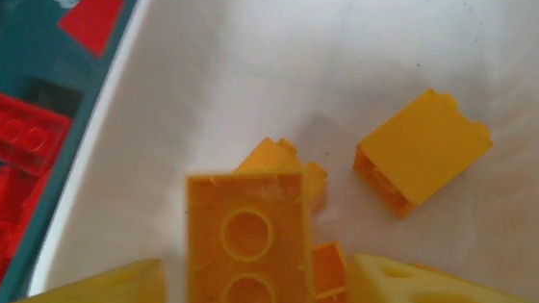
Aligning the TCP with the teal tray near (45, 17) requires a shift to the left.
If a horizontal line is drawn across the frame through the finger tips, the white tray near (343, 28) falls above it.
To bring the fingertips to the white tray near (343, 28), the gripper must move 1.9 in to the right, 1.3 in up and 5.5 in forward.
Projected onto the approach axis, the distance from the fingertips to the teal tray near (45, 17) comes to 7.5 in.
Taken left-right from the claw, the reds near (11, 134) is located 4.9 in to the left.
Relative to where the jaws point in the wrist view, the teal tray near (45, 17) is 1.2 in up.
